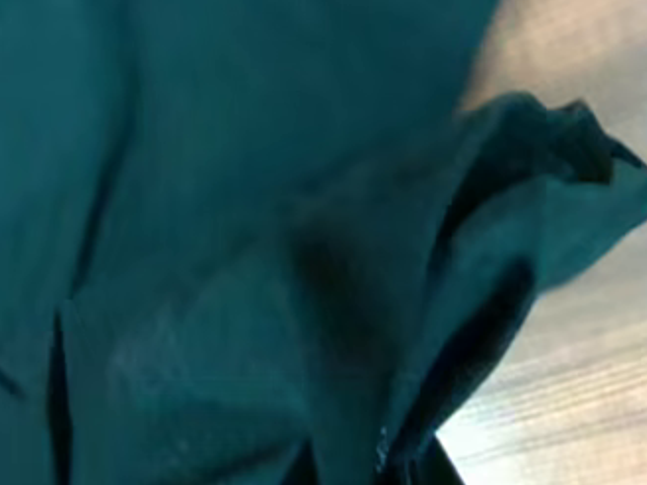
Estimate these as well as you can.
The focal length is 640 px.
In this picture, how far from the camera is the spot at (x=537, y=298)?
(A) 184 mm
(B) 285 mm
(B) 285 mm
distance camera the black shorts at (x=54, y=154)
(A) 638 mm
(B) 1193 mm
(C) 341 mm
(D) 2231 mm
(C) 341 mm
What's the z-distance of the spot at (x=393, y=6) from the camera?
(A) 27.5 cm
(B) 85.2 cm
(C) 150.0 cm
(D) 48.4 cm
(A) 27.5 cm
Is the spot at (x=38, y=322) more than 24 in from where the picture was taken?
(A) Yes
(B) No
(B) No
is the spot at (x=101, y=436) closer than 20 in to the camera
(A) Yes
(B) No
(A) Yes
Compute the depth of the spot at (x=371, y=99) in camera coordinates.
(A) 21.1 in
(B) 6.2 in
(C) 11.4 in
(C) 11.4 in
